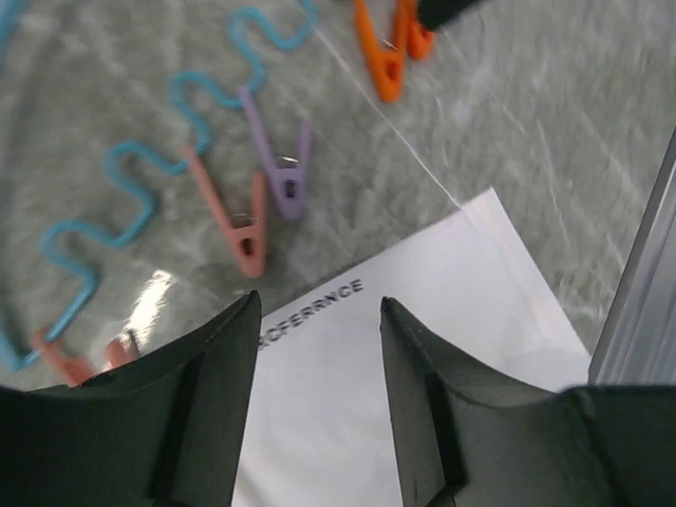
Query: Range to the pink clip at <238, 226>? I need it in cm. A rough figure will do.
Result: 24 cm
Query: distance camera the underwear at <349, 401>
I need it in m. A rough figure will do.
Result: 0.25 m
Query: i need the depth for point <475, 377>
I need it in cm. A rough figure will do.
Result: 8 cm
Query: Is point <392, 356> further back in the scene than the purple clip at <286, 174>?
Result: No
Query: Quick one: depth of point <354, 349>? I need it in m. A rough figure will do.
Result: 0.25 m
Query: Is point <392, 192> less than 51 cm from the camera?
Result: Yes
